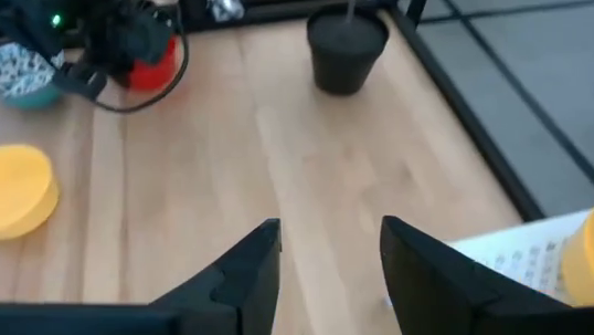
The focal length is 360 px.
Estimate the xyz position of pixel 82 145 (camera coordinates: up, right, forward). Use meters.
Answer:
(0.031, -0.302, 0.496)

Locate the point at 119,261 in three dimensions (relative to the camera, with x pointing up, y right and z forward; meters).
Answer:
(-0.108, -0.204, 0.406)

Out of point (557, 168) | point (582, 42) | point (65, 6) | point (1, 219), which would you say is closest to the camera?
point (65, 6)

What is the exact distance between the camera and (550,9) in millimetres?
2249

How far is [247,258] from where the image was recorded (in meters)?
0.08

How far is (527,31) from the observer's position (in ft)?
6.90

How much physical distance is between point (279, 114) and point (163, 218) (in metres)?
0.23

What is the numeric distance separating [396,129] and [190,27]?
0.41 m

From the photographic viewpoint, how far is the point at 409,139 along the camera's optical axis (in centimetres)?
52.6

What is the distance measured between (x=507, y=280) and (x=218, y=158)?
452mm

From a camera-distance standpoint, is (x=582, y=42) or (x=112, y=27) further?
(x=582, y=42)

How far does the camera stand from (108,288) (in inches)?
15.32

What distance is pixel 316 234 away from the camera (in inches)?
17.20

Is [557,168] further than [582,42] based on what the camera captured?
No

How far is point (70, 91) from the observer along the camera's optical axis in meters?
0.42

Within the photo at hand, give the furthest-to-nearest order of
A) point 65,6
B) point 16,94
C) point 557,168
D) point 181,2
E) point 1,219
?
point 557,168 > point 181,2 > point 16,94 > point 1,219 > point 65,6

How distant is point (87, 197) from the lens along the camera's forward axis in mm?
451

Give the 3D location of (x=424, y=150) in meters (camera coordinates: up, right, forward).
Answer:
(0.024, 0.183, 0.515)

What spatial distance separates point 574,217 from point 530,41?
2.20 meters

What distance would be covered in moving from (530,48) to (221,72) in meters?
2.09

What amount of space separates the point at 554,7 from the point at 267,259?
9.590ft

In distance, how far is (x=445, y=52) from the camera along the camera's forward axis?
1.96 m

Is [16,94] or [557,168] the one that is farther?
[557,168]
